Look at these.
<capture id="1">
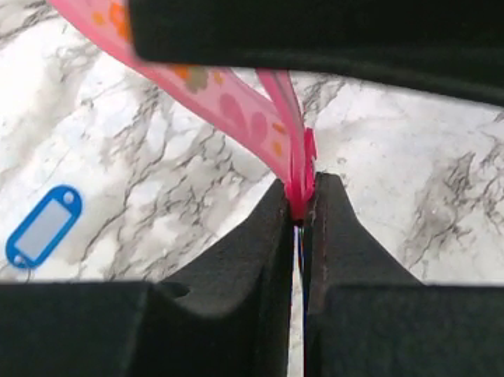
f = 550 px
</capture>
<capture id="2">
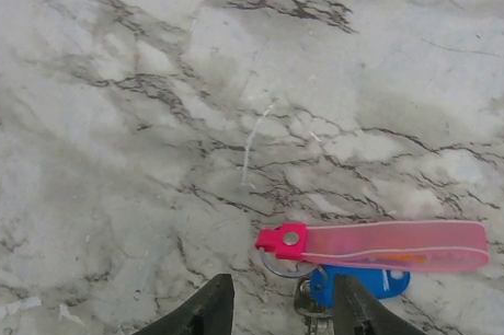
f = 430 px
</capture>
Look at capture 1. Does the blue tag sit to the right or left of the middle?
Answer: Left.
